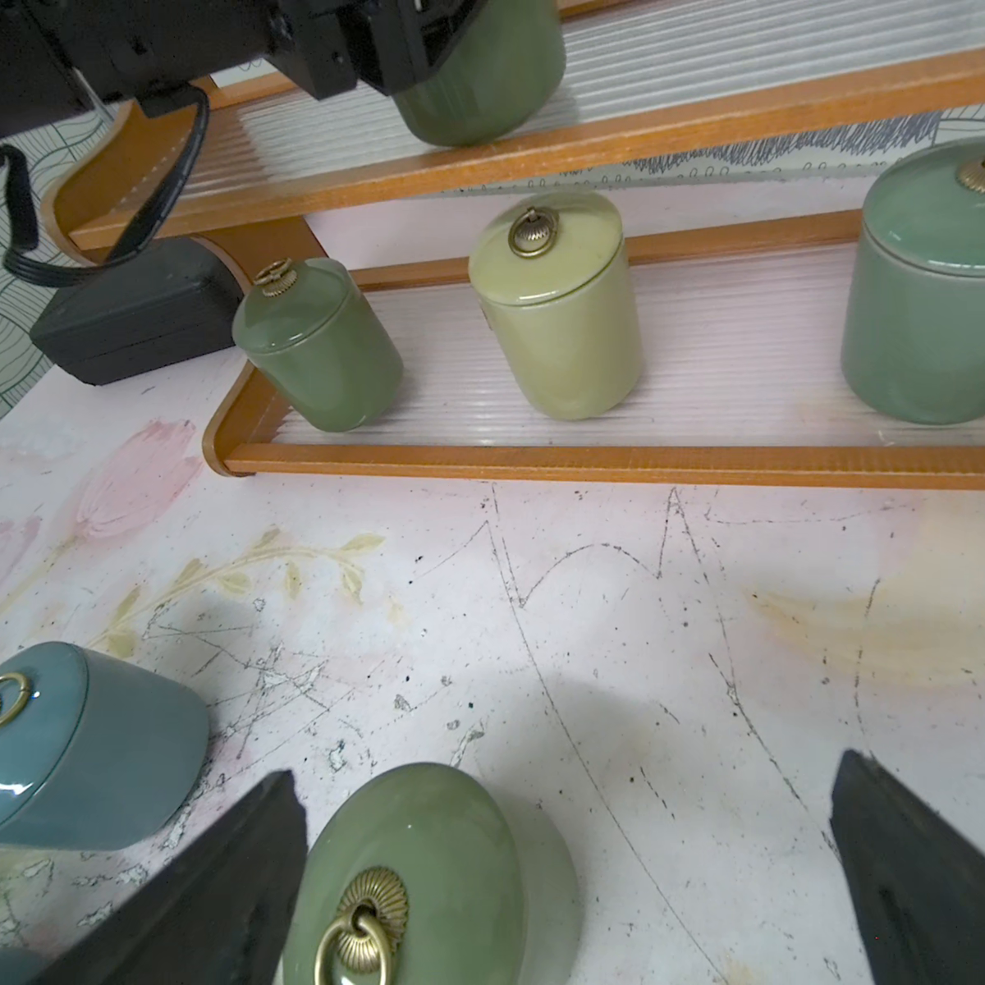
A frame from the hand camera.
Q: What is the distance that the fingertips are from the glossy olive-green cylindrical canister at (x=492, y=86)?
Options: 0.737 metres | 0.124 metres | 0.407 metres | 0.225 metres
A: 0.225 metres
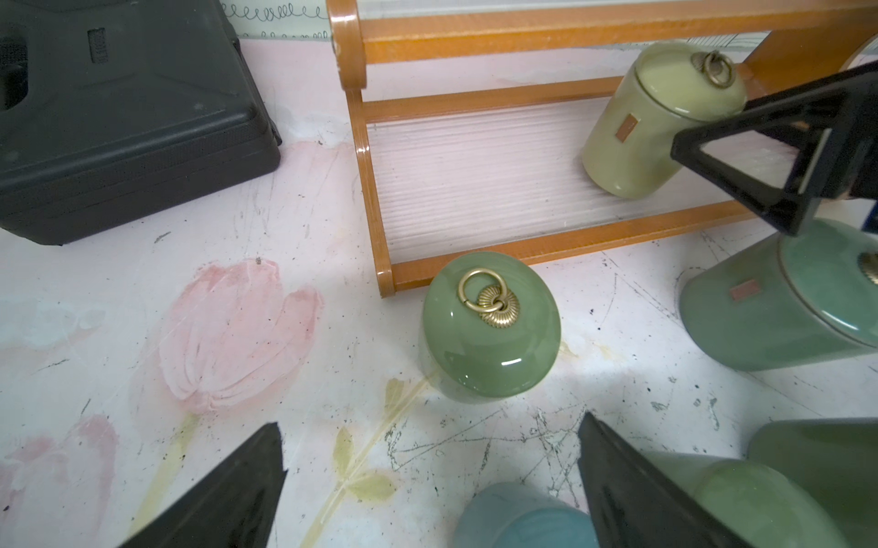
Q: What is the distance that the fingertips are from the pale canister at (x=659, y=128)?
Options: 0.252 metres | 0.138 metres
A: 0.252 metres
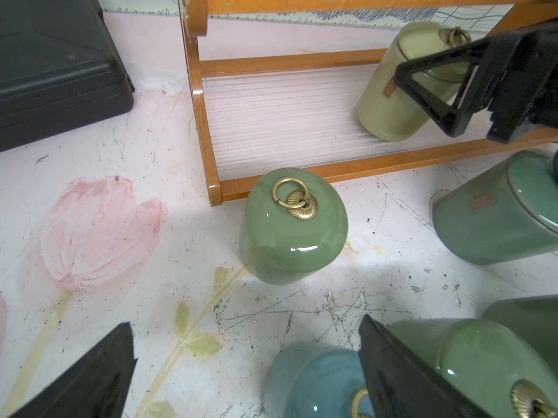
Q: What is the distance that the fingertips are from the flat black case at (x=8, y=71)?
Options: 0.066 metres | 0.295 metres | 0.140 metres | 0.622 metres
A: 0.295 metres
